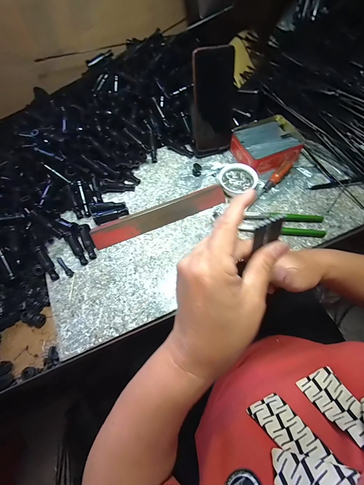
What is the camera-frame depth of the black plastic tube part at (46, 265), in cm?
38.5
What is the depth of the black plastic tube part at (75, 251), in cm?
39.5
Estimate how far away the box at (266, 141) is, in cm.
46.6
